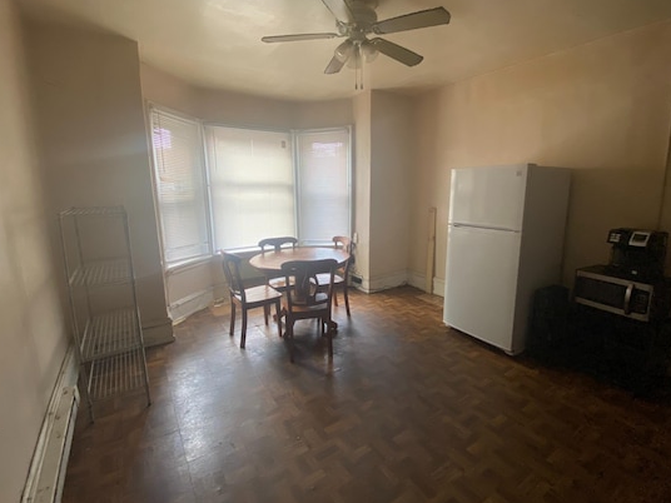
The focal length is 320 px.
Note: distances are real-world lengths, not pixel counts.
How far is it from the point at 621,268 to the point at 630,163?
0.83 metres

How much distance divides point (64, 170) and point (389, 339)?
2.97 metres

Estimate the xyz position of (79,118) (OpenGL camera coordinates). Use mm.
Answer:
(-1918, 1006, -2433)

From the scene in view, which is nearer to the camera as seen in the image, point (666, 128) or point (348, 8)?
point (348, 8)

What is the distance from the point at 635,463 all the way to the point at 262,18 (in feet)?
11.2

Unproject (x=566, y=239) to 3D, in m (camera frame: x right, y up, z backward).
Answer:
(2.07, 0.11, -2.78)

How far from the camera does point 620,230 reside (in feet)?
7.45

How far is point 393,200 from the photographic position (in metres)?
4.18

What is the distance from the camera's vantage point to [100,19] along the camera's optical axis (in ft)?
7.22

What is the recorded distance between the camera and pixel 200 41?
2.53 meters

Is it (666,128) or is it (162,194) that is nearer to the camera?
(666,128)

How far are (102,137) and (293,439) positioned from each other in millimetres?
2601

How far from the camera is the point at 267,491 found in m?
1.54

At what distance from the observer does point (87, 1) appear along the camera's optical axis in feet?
6.56

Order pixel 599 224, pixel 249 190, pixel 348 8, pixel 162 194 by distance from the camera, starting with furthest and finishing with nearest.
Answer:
1. pixel 249 190
2. pixel 162 194
3. pixel 599 224
4. pixel 348 8

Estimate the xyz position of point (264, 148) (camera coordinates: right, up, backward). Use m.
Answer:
(-0.92, 1.37, -4.21)

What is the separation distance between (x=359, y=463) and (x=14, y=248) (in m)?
2.04

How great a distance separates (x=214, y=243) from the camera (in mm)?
3993

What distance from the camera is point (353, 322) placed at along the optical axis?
3.36 m

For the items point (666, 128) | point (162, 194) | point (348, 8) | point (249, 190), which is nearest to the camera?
point (348, 8)

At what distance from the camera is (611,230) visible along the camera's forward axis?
234cm

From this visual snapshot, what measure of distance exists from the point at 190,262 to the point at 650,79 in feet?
14.4

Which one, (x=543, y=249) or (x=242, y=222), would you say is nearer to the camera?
(x=543, y=249)
